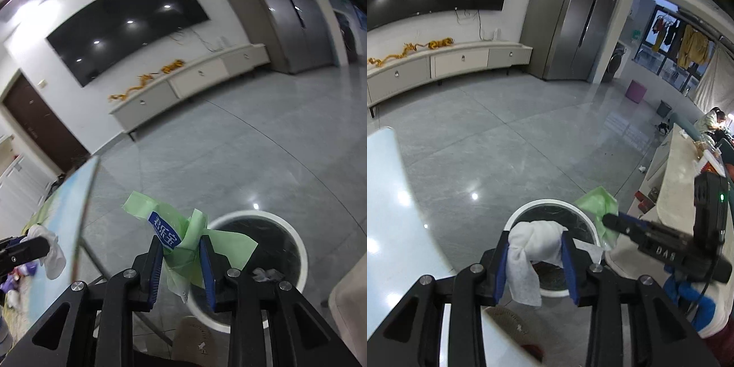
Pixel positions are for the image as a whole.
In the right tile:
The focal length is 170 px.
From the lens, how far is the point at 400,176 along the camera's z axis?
172 mm

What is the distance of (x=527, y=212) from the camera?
17.38 inches

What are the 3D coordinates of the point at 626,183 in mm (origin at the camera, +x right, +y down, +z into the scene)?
(504, -4, 1064)

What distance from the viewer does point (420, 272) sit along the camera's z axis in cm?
12.1

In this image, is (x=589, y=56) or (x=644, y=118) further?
(x=644, y=118)

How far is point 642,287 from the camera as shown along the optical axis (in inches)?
2.41

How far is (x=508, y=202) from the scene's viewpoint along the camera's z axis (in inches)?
28.65

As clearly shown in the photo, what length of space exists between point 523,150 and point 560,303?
779mm

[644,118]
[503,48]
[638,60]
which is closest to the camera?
[503,48]

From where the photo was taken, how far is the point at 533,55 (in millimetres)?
1697

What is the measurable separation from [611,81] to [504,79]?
269.7cm

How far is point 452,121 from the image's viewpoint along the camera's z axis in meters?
0.968

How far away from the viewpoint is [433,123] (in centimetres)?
91.6

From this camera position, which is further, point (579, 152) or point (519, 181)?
point (579, 152)

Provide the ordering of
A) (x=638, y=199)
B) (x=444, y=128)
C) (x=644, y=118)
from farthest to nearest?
1. (x=644, y=118)
2. (x=444, y=128)
3. (x=638, y=199)

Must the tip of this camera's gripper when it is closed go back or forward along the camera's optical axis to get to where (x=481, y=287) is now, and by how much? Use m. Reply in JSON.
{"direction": "back", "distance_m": 0.064}

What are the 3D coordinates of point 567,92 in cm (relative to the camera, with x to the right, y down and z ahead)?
(21.7, -105.1, 180.3)

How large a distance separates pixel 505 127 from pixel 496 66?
3.510 ft

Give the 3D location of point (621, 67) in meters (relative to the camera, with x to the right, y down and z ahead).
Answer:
(1.637, -2.585, 2.993)

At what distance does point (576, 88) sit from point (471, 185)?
6.266 ft

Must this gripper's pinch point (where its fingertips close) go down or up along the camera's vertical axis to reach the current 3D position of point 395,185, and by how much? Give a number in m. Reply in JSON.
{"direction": "up", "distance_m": 0.039}

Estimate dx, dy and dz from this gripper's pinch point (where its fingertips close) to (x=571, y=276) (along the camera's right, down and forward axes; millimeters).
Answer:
(23, 6, -51)

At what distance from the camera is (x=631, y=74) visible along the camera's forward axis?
10.002 feet

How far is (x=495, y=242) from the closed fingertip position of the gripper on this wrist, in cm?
54.2

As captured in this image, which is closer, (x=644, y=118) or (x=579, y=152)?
(x=579, y=152)

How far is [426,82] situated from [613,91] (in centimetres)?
283.5

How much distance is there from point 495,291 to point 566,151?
40.80 inches
